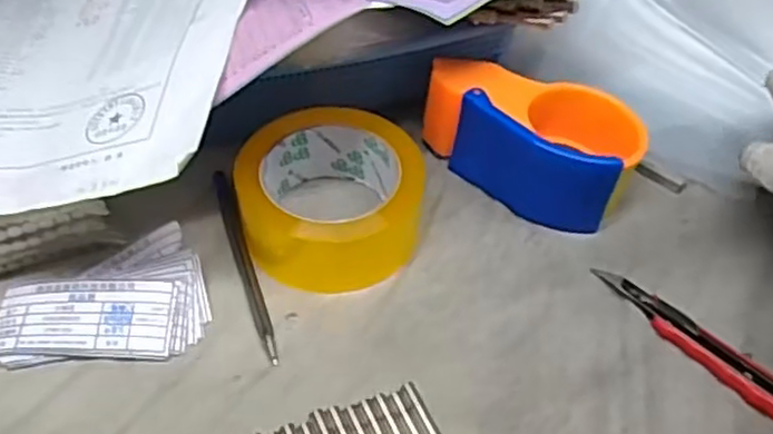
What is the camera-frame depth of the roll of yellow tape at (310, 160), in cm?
43.8
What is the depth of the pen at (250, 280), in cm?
44.0
